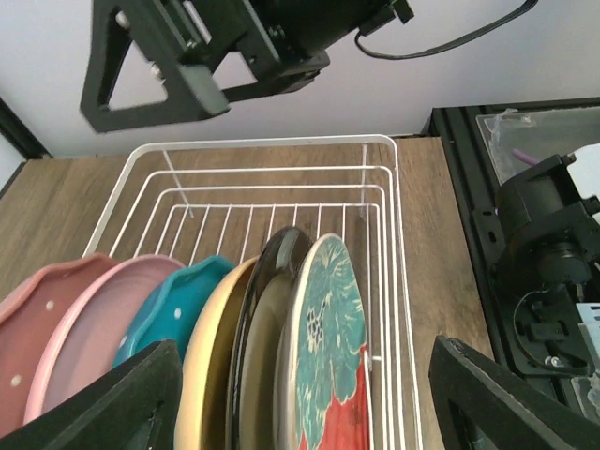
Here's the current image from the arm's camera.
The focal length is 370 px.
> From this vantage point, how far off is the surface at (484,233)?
43.0 cm
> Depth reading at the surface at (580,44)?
49.5 cm
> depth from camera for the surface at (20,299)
23.1 cm
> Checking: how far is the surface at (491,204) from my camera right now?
46.4 cm
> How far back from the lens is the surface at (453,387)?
8.9 cm
